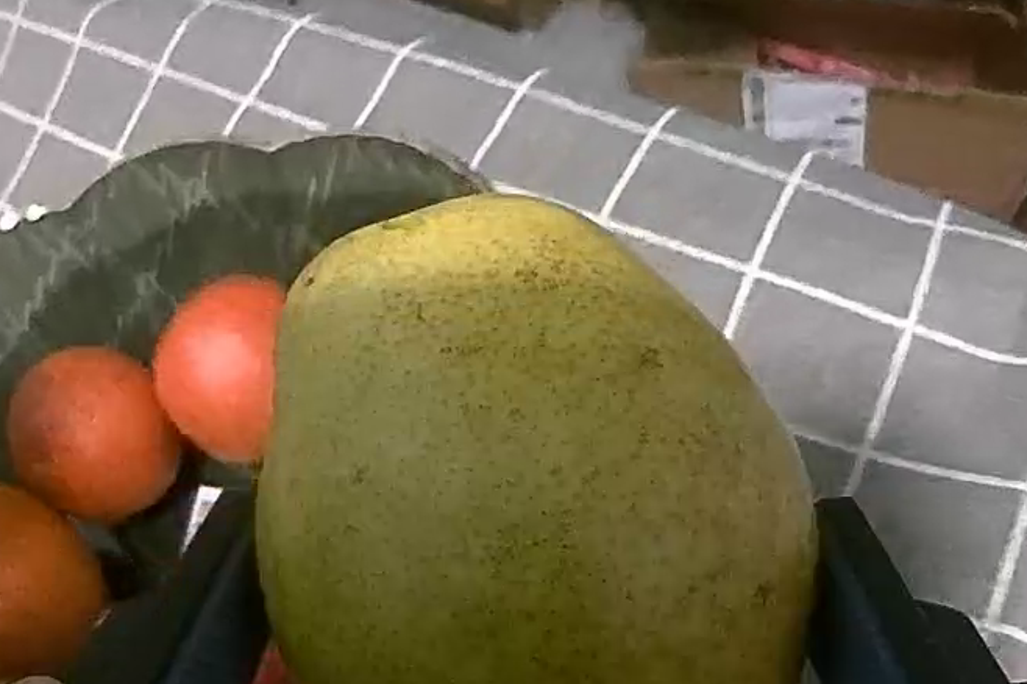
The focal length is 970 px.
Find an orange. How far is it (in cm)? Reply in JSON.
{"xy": [86, 433], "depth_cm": 20.8}
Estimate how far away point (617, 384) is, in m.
0.089
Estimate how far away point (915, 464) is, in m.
0.200
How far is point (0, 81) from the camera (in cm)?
31.6
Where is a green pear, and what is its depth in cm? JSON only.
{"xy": [537, 531], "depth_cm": 8.2}
